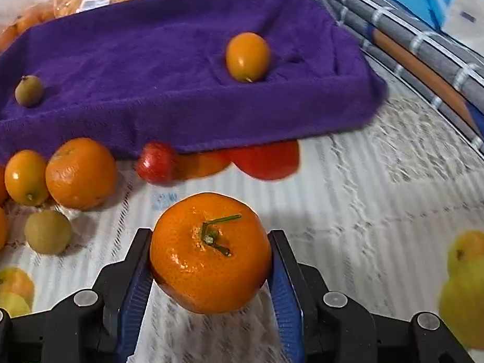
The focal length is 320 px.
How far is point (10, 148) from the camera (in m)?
0.192
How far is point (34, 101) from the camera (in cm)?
24.9
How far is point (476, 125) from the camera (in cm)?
14.7
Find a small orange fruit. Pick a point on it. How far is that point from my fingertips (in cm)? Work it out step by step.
Where the fingertips would meet: pixel (212, 244), depth ≈ 12.9 cm
Small orange fruit: pixel (208, 249), depth ≈ 9.2 cm
Forward = object depth - fingertip depth = 9.2 - 12.9 = -3.7 cm
Right of the fingertips ≈ -0.1 cm
Down from the fingertips ≈ -0.9 cm
Total distance = √(forward² + right² + down²) = √((-3.7)² + (-0.1)² + (-0.9)²) = 3.8 cm
